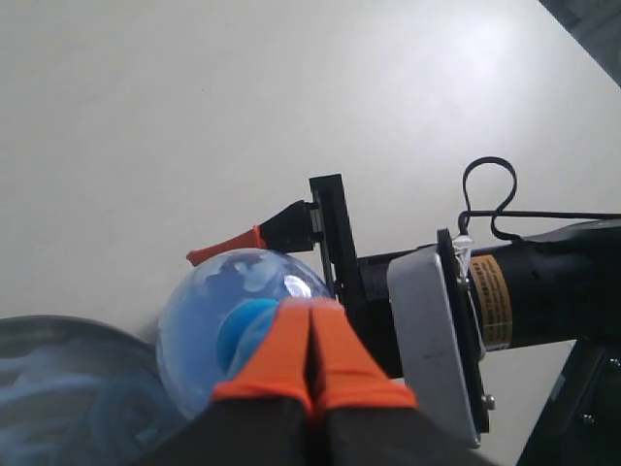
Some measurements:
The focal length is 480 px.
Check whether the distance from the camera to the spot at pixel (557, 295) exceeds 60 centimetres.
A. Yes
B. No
B
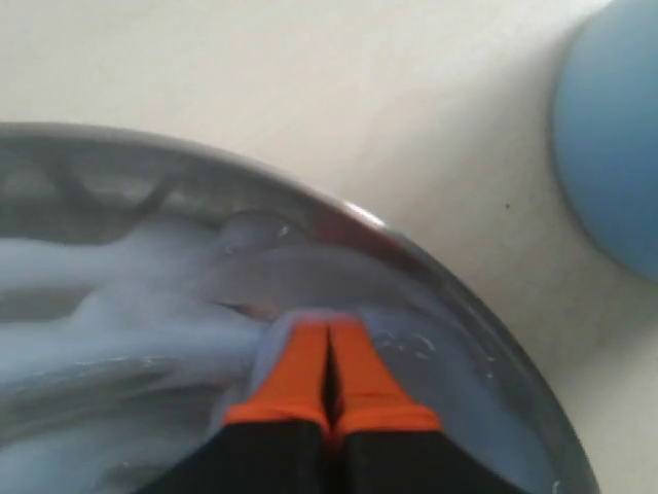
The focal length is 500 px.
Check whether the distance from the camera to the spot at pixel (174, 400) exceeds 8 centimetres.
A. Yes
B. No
A
